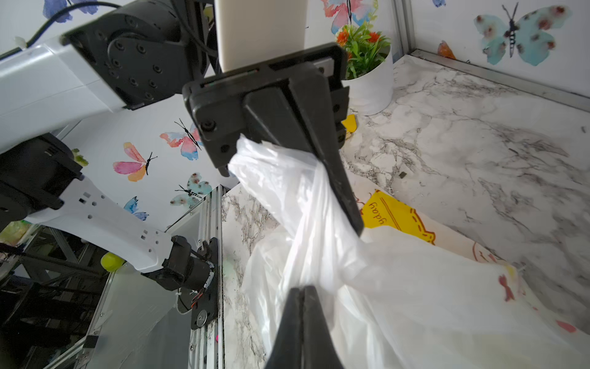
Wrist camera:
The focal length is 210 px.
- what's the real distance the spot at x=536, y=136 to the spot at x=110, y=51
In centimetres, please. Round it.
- 52 cm
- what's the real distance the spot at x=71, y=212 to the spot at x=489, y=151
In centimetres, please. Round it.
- 63 cm
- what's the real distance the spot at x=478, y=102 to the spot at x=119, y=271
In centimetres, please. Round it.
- 118 cm
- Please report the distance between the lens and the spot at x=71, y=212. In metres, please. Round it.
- 0.28 m
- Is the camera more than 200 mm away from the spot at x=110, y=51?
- No
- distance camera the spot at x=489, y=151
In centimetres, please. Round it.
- 34 cm
